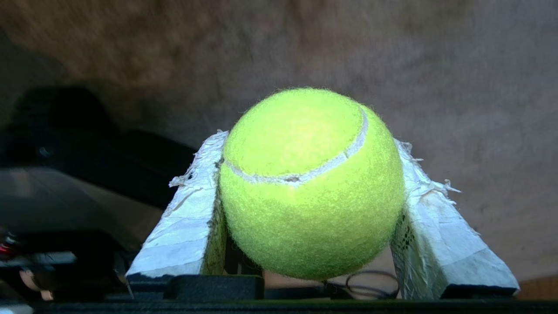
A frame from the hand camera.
<question>Tell me the distance from the camera to the spot at pixel (192, 125). (in mm) Roughly is fine. Tell me briefly.</question>
<answer>I'd estimate 522 mm.</answer>
<question>how far away is the spot at pixel (45, 91) from the camera in this shot
(in mm) Roughly is fine. Tell me briefly.</question>
<answer>Its depth is about 413 mm.</answer>
<question>In three-dimensional space, how far apart are the spot at pixel (192, 125) and the spot at pixel (180, 97), in mm? Roughly is fine. Tell me briefly.</question>
<answer>~57 mm</answer>
